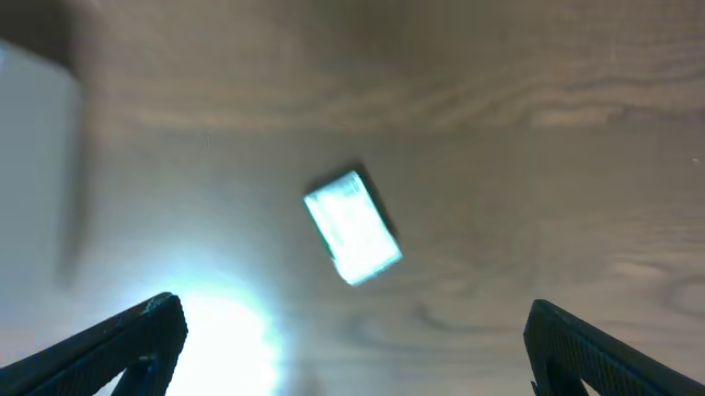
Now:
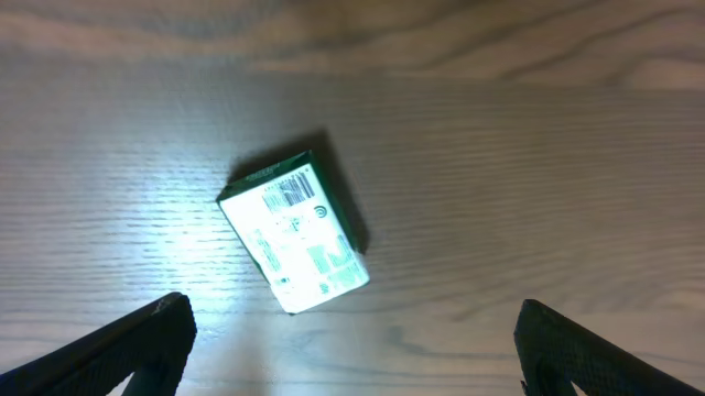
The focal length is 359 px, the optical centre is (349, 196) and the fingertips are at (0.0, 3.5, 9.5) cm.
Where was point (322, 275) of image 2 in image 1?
[370, 250]
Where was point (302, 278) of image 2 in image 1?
[358, 252]
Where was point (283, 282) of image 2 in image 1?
[345, 256]
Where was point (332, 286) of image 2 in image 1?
[378, 260]
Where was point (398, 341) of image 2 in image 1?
[422, 317]
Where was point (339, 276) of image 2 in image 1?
[382, 252]
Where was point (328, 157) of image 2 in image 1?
[365, 175]
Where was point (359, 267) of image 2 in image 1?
[395, 246]
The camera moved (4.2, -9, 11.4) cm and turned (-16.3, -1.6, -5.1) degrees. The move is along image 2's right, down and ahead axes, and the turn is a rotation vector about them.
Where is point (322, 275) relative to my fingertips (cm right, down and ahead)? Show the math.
Match in image 1: (370, 250)
Lens distortion: small
With the camera's turn undone = (370, 250) rotated by (16.3, 1.6, 5.1) degrees = (380, 149)
Disparity in y = 149 - 275 = -126 px
Pixels from centre = 149 - 196 = -47 px
Depth = (focal length * move down - pixels from centre * move ahead) / disparity = (359 * (-9) - (-47) * 11.4) / (-126) = (-3231 - (-535.8)) / (-126) = -2695.2 / (-126) = 21.4 cm
Right of the camera = (x - centre x) * depth / focal length = (322 - 349) * 21.4 / 359 = -1.6 cm
Down from the camera = (y - centre y) * depth / focal length = (275 - 196) * 21.4 / 359 = 4.7 cm
From the fingertips = (right, down, depth) - fingertips = (-1.6, 4.7, 21.4) - (0.0, 3.5, 9.5) = (-1.6, 1.2, 11.9) cm
Would the fingertips close on that exact spot? no
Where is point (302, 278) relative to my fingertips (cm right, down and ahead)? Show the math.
Match in image 1: (358, 252)
Lens distortion: small
With the camera's turn undone = (358, 252) rotated by (16.3, 1.6, 5.1) degrees = (368, 150)
Disparity in y = 150 - 278 = -128 px
Pixels from centre = 150 - 196 = -46 px
Depth = (focal length * move down - pixels from centre * move ahead) / disparity = (359 * (-9) - (-46) * 11.4) / (-128) = (-3231 - (-524.4)) / (-128) = -2706.6 / (-128) = 21.1 cm
Right of the camera = (x - centre x) * depth / focal length = (302 - 349) * 21.1 / 359 = -2.8 cm
Down from the camera = (y - centre y) * depth / focal length = (278 - 196) * 21.1 / 359 = 4.8 cm
From the fingertips = (right, down, depth) - fingertips = (-2.8, 4.8, 21.1) - (0.0, 3.5, 9.5) = (-2.8, 1.3, 11.6) cm
Would the fingertips close on that exact spot? no
